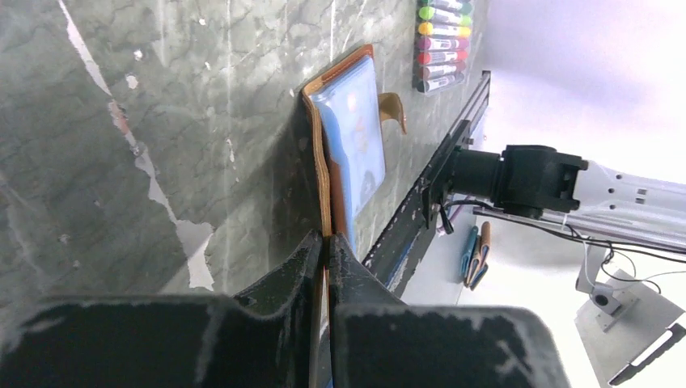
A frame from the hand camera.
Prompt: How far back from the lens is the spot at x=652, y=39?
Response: Roughly 52.0 cm.

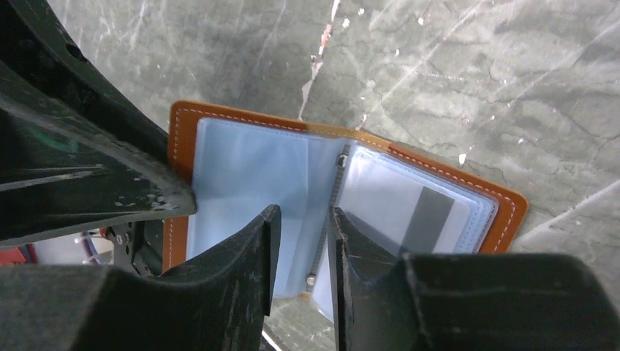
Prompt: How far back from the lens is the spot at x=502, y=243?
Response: Roughly 11.9 cm.

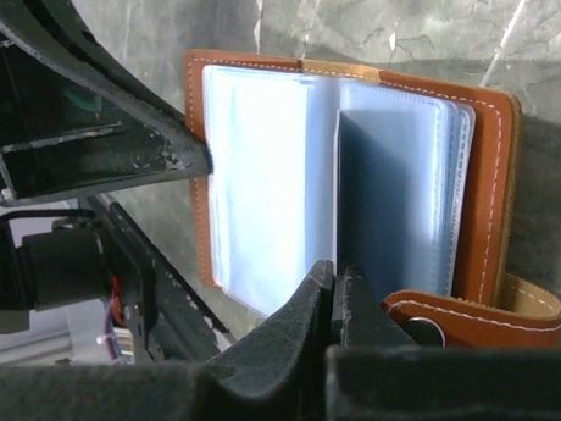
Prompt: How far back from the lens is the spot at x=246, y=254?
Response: Roughly 21.3 cm.

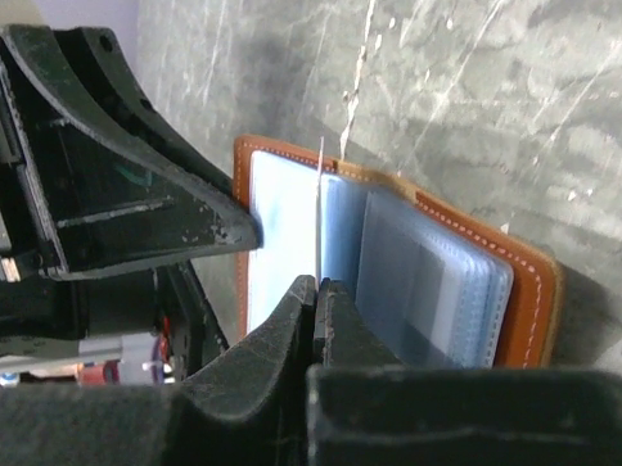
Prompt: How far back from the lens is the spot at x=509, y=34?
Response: Roughly 12.8 cm.

